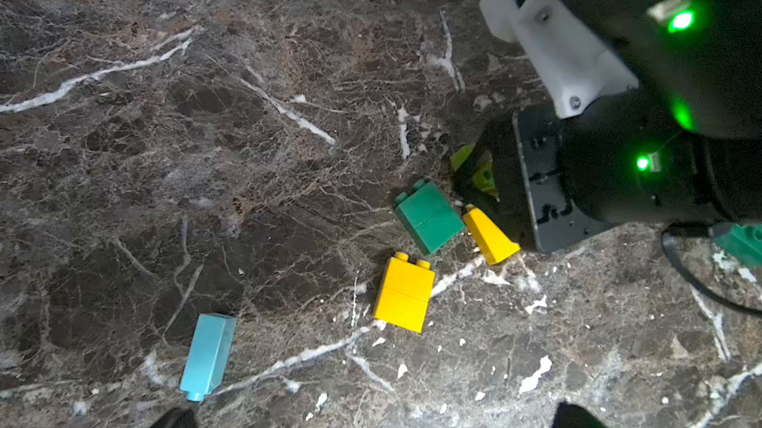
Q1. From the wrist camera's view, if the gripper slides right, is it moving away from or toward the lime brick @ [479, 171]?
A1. toward

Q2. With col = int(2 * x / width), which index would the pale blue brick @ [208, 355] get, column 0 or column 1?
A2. column 0

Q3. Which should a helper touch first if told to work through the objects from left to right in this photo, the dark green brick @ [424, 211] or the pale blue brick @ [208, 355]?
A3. the pale blue brick

